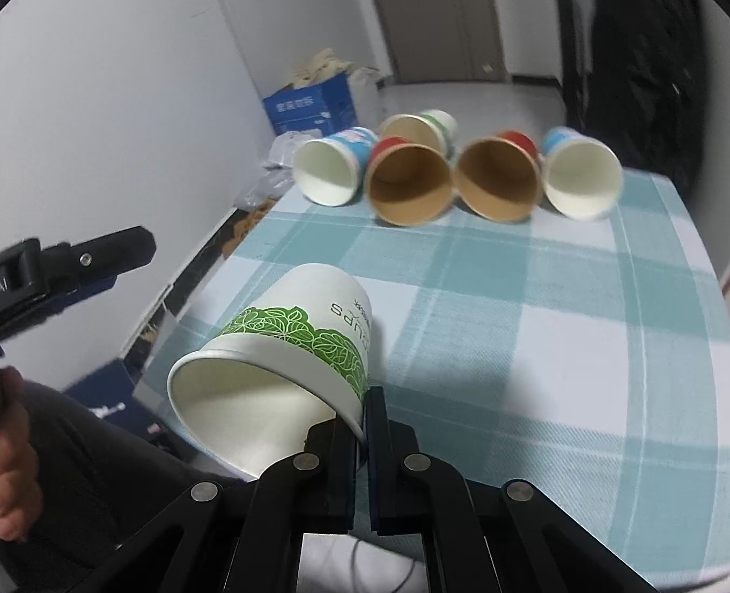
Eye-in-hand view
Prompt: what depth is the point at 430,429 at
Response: Its depth is about 153 mm.

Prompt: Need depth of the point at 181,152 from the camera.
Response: It's about 871 mm away.

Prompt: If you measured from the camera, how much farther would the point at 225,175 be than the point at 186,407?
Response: Around 941 mm, I think.

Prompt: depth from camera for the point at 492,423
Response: Maybe 147 mm.

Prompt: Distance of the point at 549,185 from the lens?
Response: It's about 226 mm away.

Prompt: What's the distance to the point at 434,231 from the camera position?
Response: The point at 434,231 sits about 256 mm away.

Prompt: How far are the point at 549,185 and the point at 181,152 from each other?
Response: Around 1045 mm.

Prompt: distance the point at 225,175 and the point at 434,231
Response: The distance is about 1044 mm.

